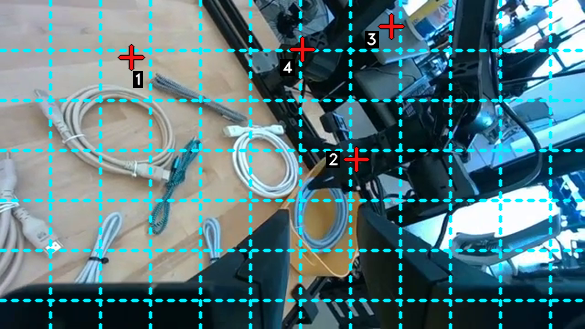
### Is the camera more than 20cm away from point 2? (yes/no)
Yes.

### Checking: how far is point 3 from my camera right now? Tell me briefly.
Around 96.0cm.

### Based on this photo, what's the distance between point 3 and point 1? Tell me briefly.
Approximately 81.2cm.

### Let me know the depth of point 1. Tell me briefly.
Close to 46.0cm.

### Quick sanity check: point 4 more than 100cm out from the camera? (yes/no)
No.

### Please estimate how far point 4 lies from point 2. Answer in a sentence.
It's about 26.7cm.

